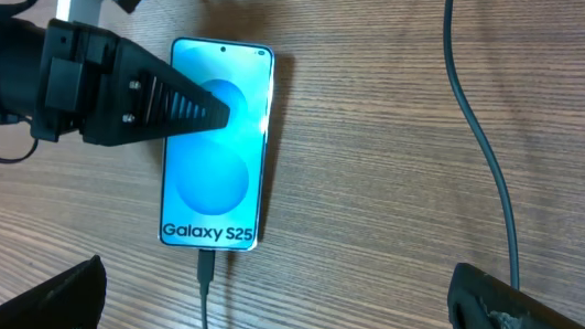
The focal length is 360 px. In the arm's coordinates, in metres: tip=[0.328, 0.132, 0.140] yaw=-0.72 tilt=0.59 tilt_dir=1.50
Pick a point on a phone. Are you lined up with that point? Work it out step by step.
Phone: at (213, 159)
Going straight down, the gripper lands at: (365, 208)
Gap right in the picture ≈ -0.101 m
Gap up in the picture ≈ 0.031 m
Picture right, in the arm's axes = (cos(yaw), sin(yaw)) = (cos(-0.72), sin(-0.72)) = (0.752, -0.659)
Picture up, in the arm's axes = (-sin(yaw), cos(yaw)) = (0.659, 0.752)
Move = gap right × picture right + gap up × picture up = -0.101 × (0.752, -0.659) + 0.031 × (0.659, 0.752) = (-0.056, 0.090) m
Target = tip + move = (0.328, 0.132) + (-0.056, 0.090) = (0.272, 0.222) m
Length of the move = √((-0.056)² + 0.090²) = 0.106 m
Lined up (within 0.02 m)? 0.106 ≥ 0.02, so no
